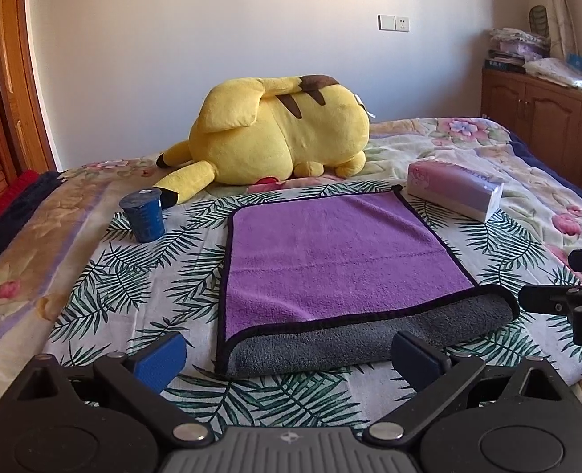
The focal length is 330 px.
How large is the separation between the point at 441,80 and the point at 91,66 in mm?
1874

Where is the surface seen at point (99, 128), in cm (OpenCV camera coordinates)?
(-101.7, -59.5, 149.5)

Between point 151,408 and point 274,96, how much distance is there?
675 millimetres

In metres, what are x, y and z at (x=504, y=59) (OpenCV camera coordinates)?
(1.159, -0.991, 1.349)

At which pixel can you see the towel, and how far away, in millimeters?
(332, 257), 399 millimeters

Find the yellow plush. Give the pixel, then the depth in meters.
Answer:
[279,128], 0.645 meters

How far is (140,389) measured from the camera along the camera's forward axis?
2.88 inches

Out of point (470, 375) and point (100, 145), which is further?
point (100, 145)

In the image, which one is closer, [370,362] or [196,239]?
[370,362]

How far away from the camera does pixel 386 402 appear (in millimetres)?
230

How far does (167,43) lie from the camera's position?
4.391ft

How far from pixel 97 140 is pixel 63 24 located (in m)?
0.715

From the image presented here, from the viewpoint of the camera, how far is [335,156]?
68.1cm

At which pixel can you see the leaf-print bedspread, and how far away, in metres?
[119, 288], 0.378 metres

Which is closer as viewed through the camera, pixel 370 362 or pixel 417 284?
pixel 370 362

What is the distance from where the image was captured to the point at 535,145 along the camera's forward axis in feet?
4.160

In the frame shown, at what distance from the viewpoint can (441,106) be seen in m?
1.657

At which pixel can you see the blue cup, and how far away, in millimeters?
[143,217], 447 millimeters

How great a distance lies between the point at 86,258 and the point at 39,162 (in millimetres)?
1410

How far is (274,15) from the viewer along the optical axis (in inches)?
52.98

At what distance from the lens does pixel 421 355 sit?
108 millimetres
